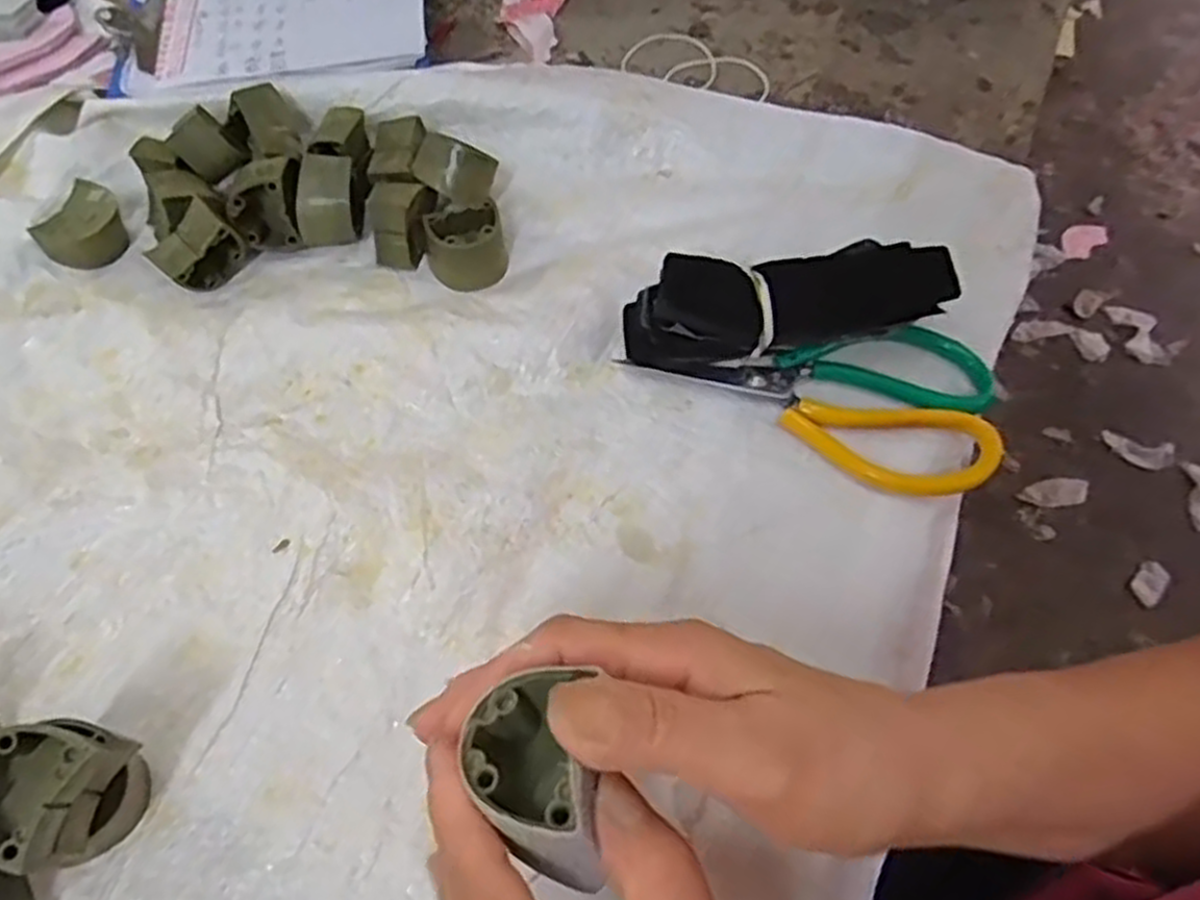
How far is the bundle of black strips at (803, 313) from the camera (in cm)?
44.3
